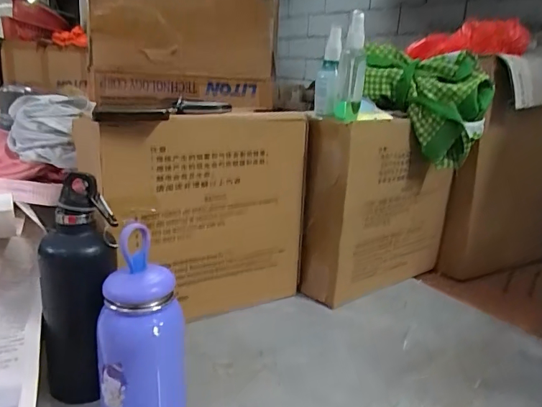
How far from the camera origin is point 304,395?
48.9 cm

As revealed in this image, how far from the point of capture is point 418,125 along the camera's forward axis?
675 mm

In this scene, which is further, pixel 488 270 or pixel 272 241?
pixel 488 270

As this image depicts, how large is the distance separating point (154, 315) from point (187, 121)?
24.2 centimetres

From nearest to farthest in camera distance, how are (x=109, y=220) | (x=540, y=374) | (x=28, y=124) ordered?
(x=109, y=220) → (x=540, y=374) → (x=28, y=124)

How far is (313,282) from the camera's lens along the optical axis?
2.272 ft

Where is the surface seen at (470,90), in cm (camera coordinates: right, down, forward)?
(27.7, -15.6, 63.2)

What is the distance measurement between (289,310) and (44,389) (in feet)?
1.101

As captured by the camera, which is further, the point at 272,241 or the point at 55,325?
the point at 272,241

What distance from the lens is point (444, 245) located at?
0.834 m

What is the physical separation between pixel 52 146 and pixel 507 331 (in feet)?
2.214

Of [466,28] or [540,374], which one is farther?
[466,28]

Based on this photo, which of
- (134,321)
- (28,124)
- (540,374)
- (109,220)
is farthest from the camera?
(28,124)

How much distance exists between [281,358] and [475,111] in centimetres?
43.2

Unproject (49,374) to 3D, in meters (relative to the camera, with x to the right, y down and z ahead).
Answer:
(-0.221, 0.171, 0.456)

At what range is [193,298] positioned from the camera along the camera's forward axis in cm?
61.7

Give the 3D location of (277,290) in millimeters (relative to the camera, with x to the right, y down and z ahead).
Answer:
(9, 131, 691)

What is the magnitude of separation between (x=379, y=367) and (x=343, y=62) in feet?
1.290

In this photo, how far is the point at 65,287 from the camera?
43.2cm

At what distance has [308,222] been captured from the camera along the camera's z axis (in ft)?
2.200

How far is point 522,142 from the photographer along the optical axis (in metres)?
0.820

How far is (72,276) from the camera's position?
0.427 meters

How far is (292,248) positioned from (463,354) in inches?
10.50
